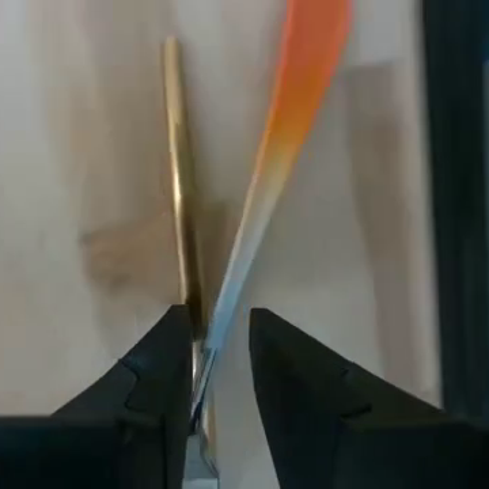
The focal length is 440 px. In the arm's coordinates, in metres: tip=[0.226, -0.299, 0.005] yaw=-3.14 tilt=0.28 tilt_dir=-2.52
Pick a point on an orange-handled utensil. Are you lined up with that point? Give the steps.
Orange-handled utensil: at (295, 94)
Where the gripper would land: (211, 313)
Offset right in the image ≈ 0.020 m
Offset up in the image ≈ 0.057 m
Image right, in the arm's axes = (cos(yaw), sin(yaw)) = (cos(-3.14), sin(-3.14)) = (-1.000, -0.002)
Image up, in the arm's axes = (-sin(yaw), cos(yaw)) = (0.002, -1.000)
Move = offset right × image right + offset up × image up = 0.020 × (-1.000, -0.002) + 0.057 × (0.002, -1.000) = (-0.020, -0.057) m
Target = tip + move = (0.226, -0.299) + (-0.020, -0.057) = (0.206, -0.356) m
Length of the move = √((-0.020)² + (-0.057)²) = 0.060 m
Lined up (within 0.02 m)? 0.060 ≥ 0.02, so no
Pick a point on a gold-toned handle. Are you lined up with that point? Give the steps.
Gold-toned handle: at (178, 177)
Where the gripper would land: (211, 313)
Offset right in the image ≈ -0.010 m
Offset up in the image ≈ 0.036 m
Image right, in the arm's axes = (cos(yaw), sin(yaw)) = (cos(-3.14), sin(-3.14)) = (-1.000, -0.002)
Image up, in the arm's axes = (-sin(yaw), cos(yaw)) = (0.002, -1.000)
Move = offset right × image right + offset up × image up = -0.010 × (-1.000, -0.002) + 0.036 × (0.002, -1.000) = (0.010, -0.036) m
Target = tip + move = (0.226, -0.299) + (0.010, -0.036) = (0.236, -0.335) m
Length of the move = √(0.010² + (-0.036)²) = 0.037 m
Lined up (within 0.02 m)? 0.037 ≥ 0.02, so no
